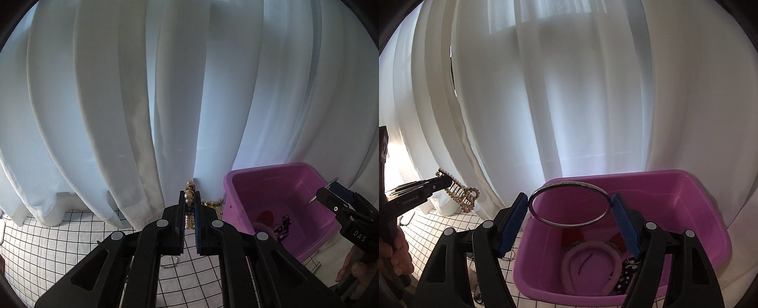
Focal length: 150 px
[request] Check whether the distance from the camera to pixel (74, 126) exceeds 30 cm. (yes/no)
[reply] No.
[request] Any idea how far the pink bin at (267, 167) is from pixel (299, 201)? Give it in centimeters. Use a full sentence.
[reply] The pink bin at (267, 167) and pixel (299, 201) sit about 24.1 cm from each other.
[request] Say which is more distant from the camera: the pink bin at (267, 167) or pixel (83, 116). Use a full sentence.
[reply] Of the pink bin at (267, 167) and pixel (83, 116), the more distant from the viewpoint is the pink bin at (267, 167).
[request] Find the distance between pixel (211, 149) and the camera. Give it in centimeters. Use a full sentence.
[reply] From the viewpoint of this photo, pixel (211, 149) is 34.4 cm away.
